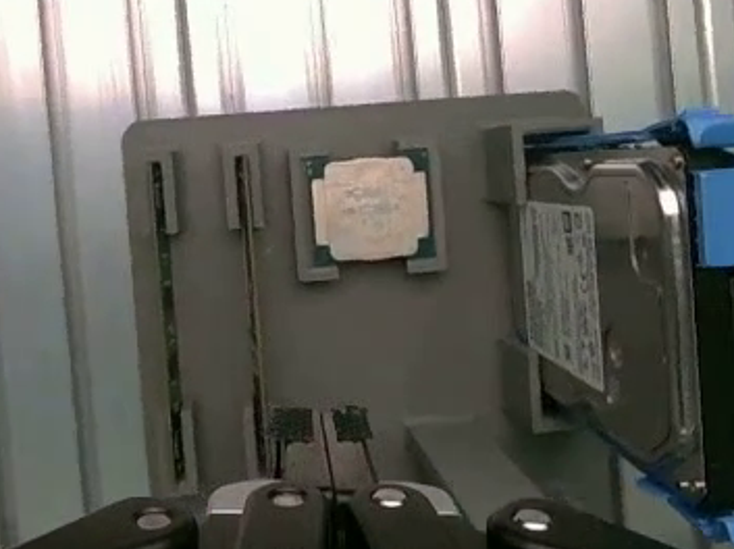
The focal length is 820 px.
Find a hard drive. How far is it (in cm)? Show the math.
Position in the image: (641, 331)
Edge pixels: (632, 147), (652, 478)
Size in pixels = √((652 − 632)² + (478 − 147)²) = 332 px
True size ≈ 10.0 cm
Depth = focal length × true size / size in pixels = 820 × 10.0 / 332 = 24.7 cm
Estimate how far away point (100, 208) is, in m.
0.37
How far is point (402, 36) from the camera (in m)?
0.37
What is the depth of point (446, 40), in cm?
37.4
